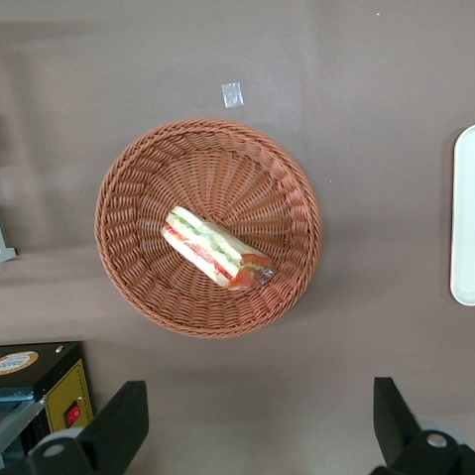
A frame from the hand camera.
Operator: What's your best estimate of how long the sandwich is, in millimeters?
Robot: 159 mm
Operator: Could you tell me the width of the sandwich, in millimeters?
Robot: 56 mm
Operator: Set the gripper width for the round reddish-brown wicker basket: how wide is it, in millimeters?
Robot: 295 mm
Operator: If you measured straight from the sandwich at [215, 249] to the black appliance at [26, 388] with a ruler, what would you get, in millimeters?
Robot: 291 mm
